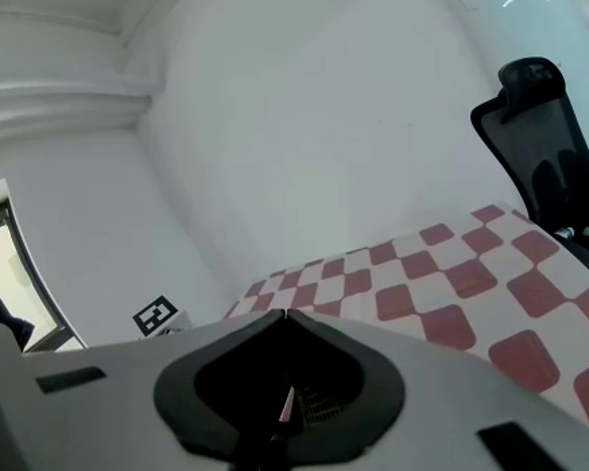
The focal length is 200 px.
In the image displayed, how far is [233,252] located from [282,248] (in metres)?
0.40

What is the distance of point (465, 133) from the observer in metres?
0.76

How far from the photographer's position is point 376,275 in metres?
0.45

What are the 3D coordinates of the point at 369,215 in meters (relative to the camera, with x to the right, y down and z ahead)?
(0.414, -0.101, 1.083)

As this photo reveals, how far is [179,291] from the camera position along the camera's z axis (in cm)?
134.6

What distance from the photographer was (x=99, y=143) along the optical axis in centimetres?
100.2

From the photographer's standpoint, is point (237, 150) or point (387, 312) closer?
point (387, 312)

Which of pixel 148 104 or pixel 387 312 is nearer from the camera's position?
pixel 387 312

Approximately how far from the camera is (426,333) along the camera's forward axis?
0.871 feet

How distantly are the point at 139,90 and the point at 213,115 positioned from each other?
624 millimetres

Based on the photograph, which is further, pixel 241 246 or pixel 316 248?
pixel 241 246

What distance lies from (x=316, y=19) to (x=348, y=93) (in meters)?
0.43

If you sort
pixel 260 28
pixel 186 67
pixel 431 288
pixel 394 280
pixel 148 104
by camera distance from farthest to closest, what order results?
1. pixel 148 104
2. pixel 186 67
3. pixel 260 28
4. pixel 394 280
5. pixel 431 288

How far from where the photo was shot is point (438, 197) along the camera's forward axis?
935mm

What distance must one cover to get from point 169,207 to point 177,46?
118.9cm

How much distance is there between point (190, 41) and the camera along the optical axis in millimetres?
847

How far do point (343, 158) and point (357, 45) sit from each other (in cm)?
57.8

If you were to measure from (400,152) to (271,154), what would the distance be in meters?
0.69

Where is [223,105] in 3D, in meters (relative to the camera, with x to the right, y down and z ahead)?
(-0.419, -0.757, 1.007)

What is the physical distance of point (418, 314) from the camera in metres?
0.30

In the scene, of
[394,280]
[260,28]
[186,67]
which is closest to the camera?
[394,280]

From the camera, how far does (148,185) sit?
1320 mm

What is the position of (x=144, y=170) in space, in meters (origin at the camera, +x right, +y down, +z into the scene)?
(-1.166, -0.480, 1.306)
